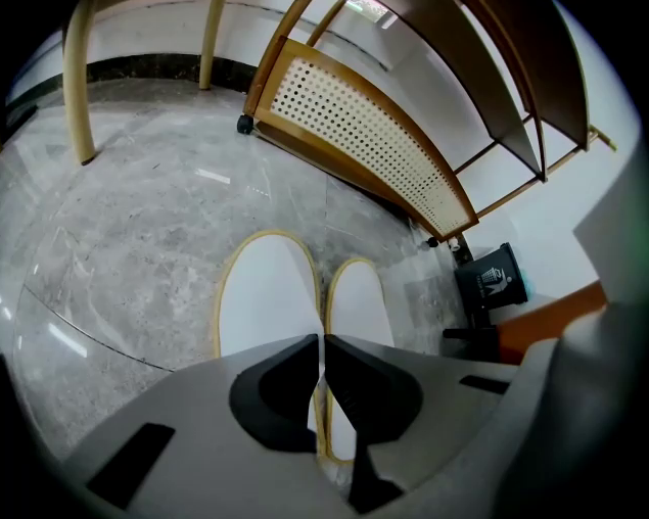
From the lens, the perforated cane panel near (366, 131) is about 225 mm away.
The Euclidean distance from the perforated cane panel near (366, 131) to point (309, 152) measures 119 mm.
From the viewpoint of this photo, point (422, 173) is 277 mm away.
The z-distance from the camera to point (259, 234) is 178 mm.
The camera depth at point (287, 245) is 188 mm.
The distance between the lens and point (309, 339) is 96 mm.
The distance from the camera to point (309, 152) is 277 mm.
From the viewpoint of this photo, point (354, 175) is 307 mm away.
